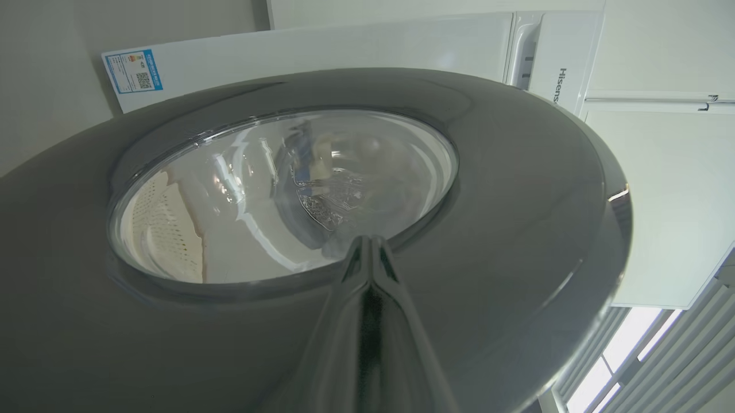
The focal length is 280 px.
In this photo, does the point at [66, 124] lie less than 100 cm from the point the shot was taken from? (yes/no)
yes
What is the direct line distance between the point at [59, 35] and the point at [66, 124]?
16.8 cm
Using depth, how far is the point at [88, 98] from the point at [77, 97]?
1.8 cm
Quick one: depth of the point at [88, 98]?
53.0 cm
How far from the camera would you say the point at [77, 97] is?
51.3 cm
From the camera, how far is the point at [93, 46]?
54.9 cm
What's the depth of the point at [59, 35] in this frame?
48.3 cm
